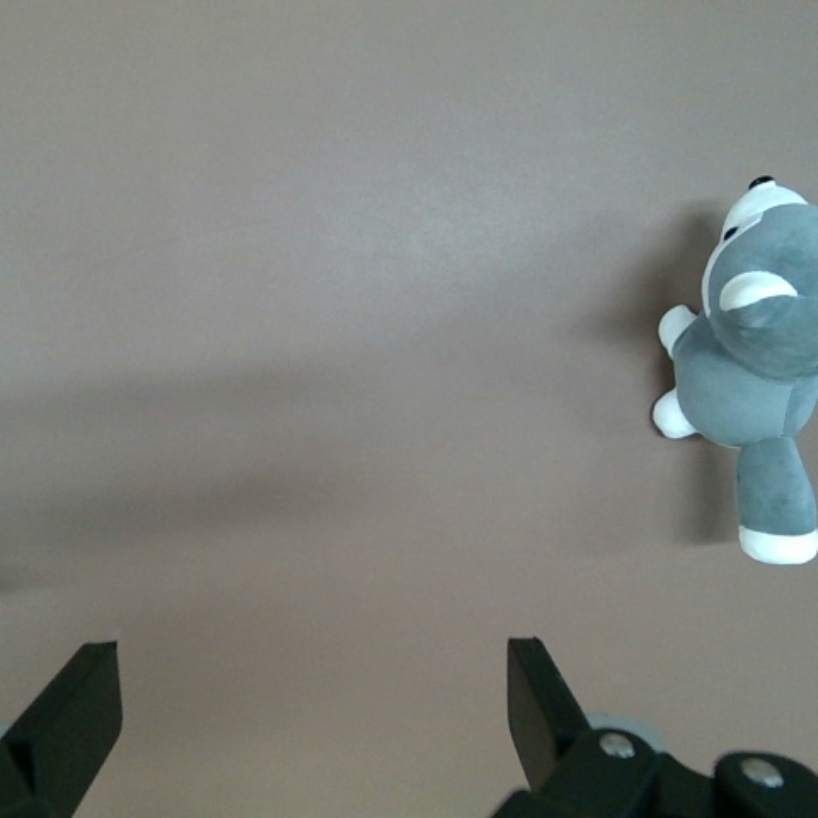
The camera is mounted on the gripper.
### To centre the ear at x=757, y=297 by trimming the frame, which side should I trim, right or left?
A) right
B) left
B

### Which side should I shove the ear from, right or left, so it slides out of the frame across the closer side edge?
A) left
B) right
A

